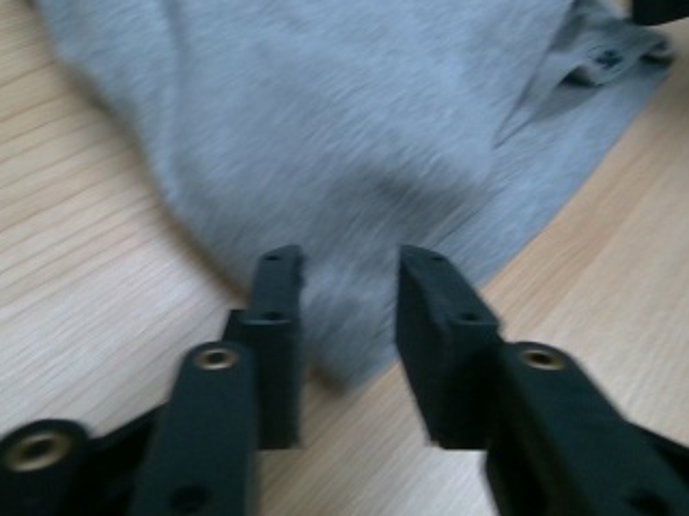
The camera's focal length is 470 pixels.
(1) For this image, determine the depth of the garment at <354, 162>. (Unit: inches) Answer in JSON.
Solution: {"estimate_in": 5.1}
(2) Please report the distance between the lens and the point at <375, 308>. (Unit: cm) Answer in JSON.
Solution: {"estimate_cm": 12.0}
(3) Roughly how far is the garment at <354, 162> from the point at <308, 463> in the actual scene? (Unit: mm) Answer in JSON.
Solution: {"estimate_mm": 79}
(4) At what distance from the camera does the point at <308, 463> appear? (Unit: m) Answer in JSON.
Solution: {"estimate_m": 0.113}
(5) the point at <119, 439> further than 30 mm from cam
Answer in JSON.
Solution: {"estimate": true}
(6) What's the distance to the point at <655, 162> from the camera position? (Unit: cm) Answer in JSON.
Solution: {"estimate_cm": 20.3}
